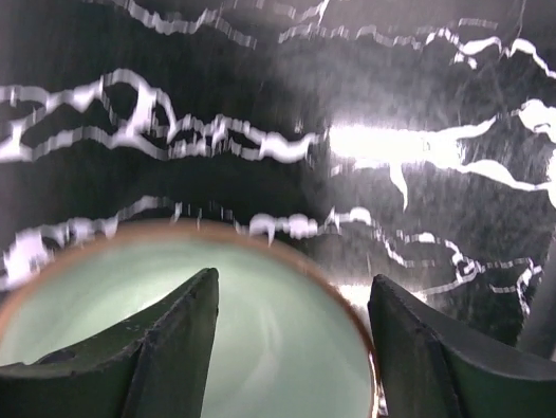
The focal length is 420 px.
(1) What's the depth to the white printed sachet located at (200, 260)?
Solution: no white printed sachet in this image
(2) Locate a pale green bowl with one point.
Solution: (271, 375)
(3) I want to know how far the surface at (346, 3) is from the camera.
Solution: 15.4 centimetres
